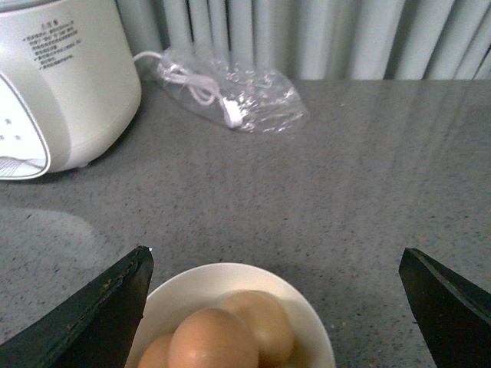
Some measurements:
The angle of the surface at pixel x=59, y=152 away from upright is 16 degrees.
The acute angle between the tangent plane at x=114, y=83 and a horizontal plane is 90 degrees.
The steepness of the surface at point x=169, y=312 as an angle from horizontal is 59 degrees.
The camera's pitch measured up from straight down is 48 degrees.
